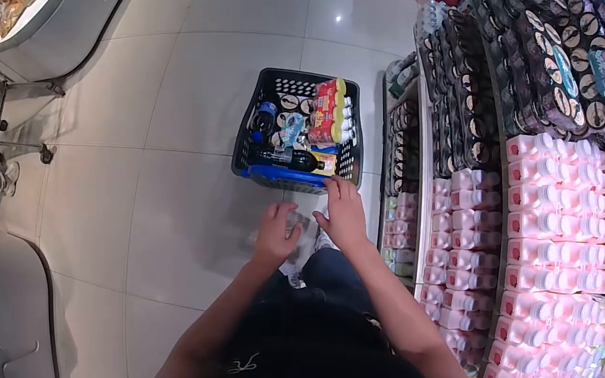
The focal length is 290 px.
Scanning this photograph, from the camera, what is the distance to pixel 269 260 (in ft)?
1.58

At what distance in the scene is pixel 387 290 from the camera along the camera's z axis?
1.365 feet

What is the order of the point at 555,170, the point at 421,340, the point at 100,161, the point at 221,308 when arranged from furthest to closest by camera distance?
the point at 100,161 > the point at 555,170 > the point at 221,308 > the point at 421,340

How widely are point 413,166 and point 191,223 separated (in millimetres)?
1114

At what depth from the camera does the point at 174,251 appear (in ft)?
4.42

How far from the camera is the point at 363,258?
464 millimetres

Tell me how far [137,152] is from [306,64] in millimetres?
1066

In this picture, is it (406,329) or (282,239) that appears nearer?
(406,329)

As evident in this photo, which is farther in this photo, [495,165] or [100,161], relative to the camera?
[100,161]

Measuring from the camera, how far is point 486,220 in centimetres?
71.3

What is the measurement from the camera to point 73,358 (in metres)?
1.15

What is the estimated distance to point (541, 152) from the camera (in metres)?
0.48

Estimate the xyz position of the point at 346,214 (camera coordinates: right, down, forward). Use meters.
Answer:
(0.079, 0.045, 0.511)

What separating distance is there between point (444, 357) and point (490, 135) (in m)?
0.70

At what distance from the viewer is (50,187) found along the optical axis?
51.53 inches

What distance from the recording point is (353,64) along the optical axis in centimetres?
156.5

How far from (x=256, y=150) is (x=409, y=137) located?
29.17 inches

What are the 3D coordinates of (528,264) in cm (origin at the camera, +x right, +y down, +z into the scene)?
(48.8, 15.2, 47.2)

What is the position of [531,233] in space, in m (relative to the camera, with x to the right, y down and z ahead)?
(0.504, 0.087, 0.488)

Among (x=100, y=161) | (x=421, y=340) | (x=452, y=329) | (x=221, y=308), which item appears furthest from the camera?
(x=100, y=161)

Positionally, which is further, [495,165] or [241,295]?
[495,165]

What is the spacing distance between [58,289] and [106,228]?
1.803ft

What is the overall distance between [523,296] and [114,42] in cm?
235.5
